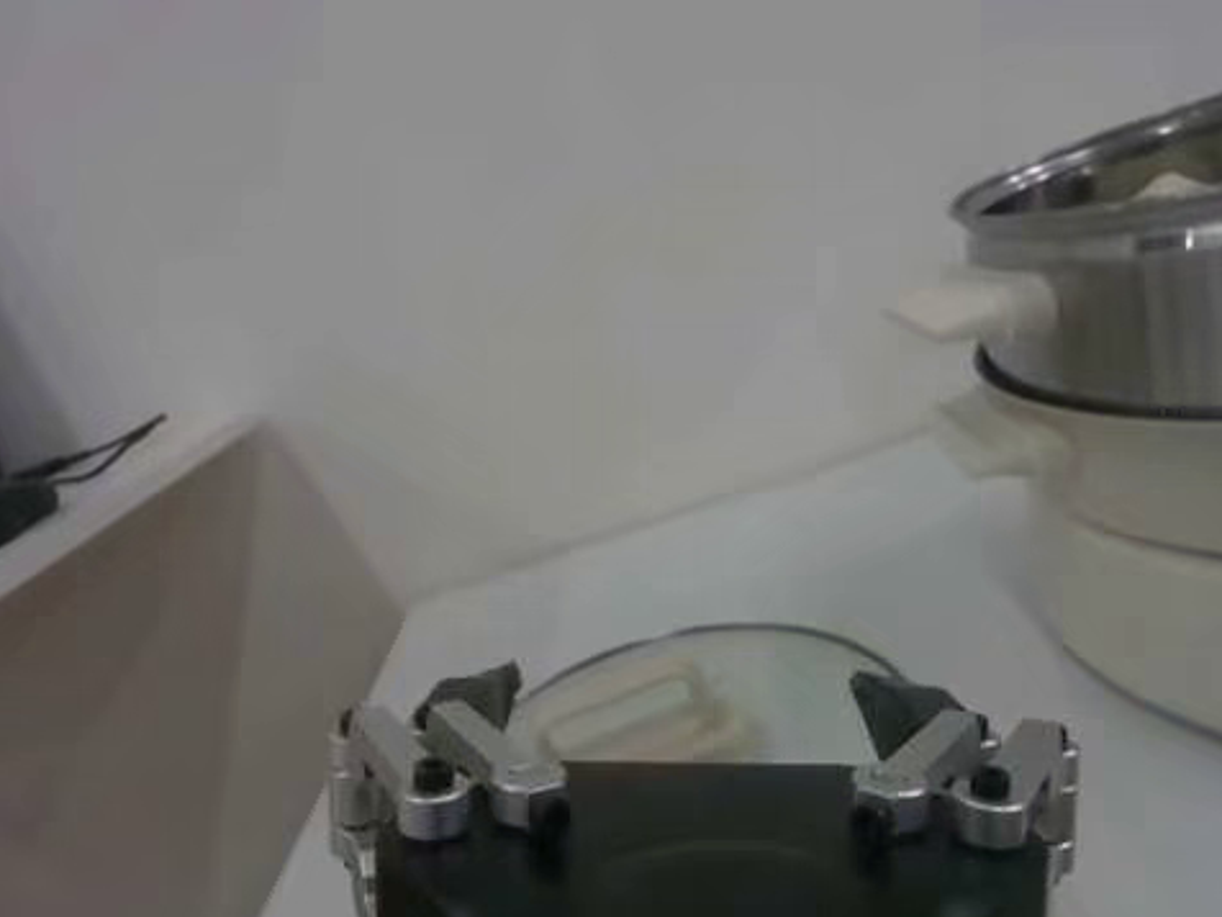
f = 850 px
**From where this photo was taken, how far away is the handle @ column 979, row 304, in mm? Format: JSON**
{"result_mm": 318}

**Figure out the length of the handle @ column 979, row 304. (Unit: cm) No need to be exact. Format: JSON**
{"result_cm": 6}

